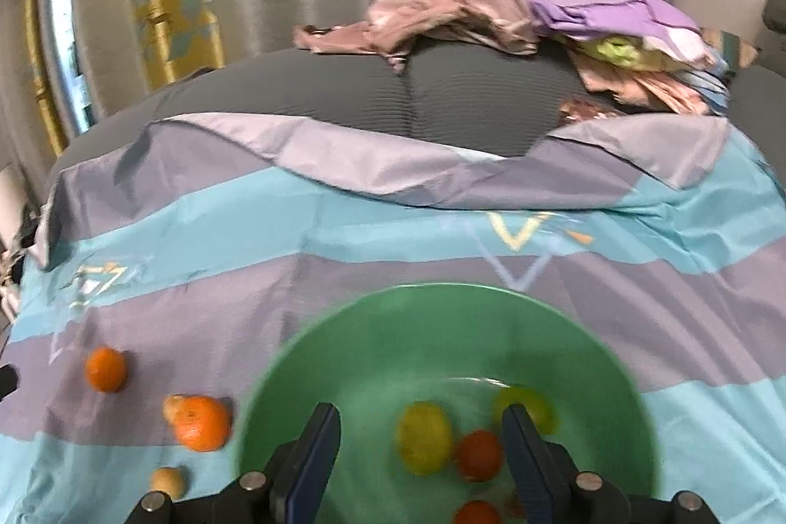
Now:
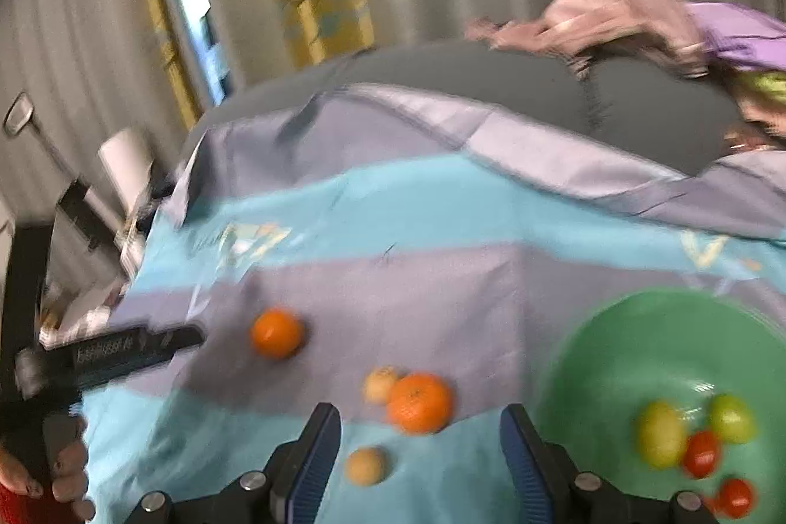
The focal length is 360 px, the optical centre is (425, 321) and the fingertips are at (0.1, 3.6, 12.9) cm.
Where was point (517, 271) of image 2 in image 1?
[293, 281]
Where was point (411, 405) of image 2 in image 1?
[188, 426]
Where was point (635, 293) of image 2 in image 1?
[379, 291]
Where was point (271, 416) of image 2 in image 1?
[107, 448]
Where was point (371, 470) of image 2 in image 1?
[172, 488]
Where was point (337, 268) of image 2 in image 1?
[151, 300]
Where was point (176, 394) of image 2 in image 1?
[41, 437]
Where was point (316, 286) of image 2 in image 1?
[138, 319]
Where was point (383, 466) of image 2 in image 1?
[183, 483]
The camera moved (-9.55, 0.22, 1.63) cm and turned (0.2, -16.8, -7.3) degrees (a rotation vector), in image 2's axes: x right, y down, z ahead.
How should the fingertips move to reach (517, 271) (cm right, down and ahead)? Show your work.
Same point in image 1: (293, 281)
Lens distortion: too large to triangulate
Estimated depth ≈ 28.4 cm
Right of the camera ≈ 7.5 cm
Down from the camera ≈ -4.1 cm
Offset = (right, down, depth) − fingertips = (7.5, -4.1, 28.4) − (0.1, 3.6, 12.9) = (7.4, -7.7, 15.5) cm
Would closing now pinch that exact spot? no
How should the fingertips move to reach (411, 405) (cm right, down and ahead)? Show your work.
Same point in image 1: (188, 426)
Lens distortion: too large to triangulate
Estimated depth ≈ 22.1 cm
Right of the camera = (x − centre x) × depth / focal length = (411 − 425) × 22.1 / 360 = -0.9 cm
Down from the camera = (y − centre y) × depth / focal length = (405 − 321) × 22.1 / 360 = 5.2 cm
Offset = (right, down, depth) − fingertips = (-0.9, 5.2, 22.1) − (0.1, 3.6, 12.9) = (-1.0, 1.6, 9.2) cm
Would closing now pinch that exact spot? no
